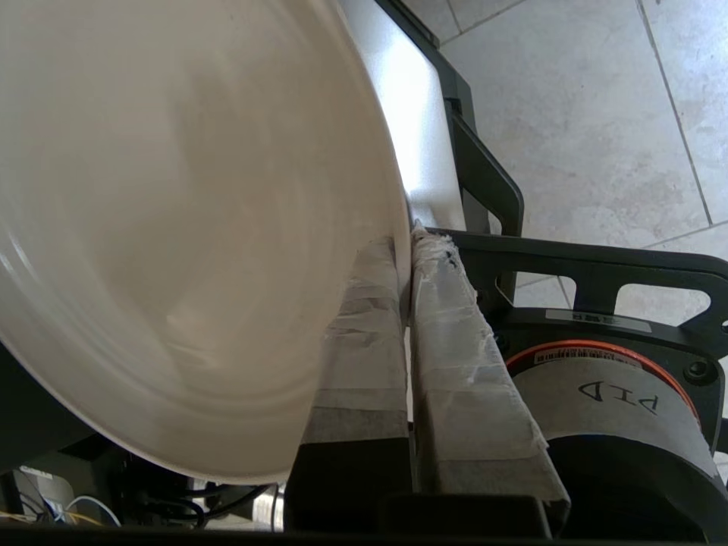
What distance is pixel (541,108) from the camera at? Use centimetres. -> 70.8 cm.
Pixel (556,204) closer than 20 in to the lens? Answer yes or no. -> No.
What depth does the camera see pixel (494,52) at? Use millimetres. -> 698 mm.
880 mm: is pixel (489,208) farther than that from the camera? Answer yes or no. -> No.
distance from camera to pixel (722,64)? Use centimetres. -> 60.9 cm.
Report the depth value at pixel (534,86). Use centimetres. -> 69.8 cm.
